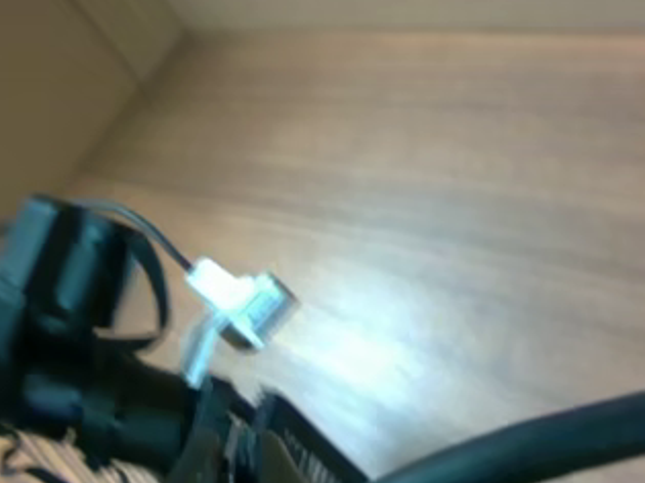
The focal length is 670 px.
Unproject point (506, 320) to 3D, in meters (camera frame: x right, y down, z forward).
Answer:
(0.131, 0.057, 0.502)

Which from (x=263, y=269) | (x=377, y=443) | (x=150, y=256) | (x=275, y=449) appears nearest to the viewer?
(x=275, y=449)

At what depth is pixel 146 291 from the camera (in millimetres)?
697

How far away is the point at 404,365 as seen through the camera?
0.517 metres

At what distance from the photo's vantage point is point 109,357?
0.352m

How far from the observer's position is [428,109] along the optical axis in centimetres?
65.9

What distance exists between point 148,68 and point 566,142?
62.8 cm

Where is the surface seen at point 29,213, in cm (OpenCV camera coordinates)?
(-15.5, -1.4, 33.5)

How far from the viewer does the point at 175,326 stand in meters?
0.649

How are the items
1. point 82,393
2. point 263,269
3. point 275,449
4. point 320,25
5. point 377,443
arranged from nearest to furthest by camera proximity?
point 275,449
point 82,393
point 377,443
point 263,269
point 320,25

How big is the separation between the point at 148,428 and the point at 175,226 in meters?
0.421

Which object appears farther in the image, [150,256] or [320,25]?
[320,25]

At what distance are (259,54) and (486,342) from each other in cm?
51.8

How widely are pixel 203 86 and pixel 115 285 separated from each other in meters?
0.582

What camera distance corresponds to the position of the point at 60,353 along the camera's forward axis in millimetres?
338

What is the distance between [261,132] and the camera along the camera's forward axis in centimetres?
76.0

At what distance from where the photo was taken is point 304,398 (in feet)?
1.768

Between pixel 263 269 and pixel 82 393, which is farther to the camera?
pixel 263 269

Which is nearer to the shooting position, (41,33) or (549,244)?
(549,244)

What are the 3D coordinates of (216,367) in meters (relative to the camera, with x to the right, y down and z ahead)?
(-0.097, 0.113, 0.596)

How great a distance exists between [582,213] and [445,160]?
0.436 feet

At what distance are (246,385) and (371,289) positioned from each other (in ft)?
0.442

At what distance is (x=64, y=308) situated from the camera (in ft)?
1.088
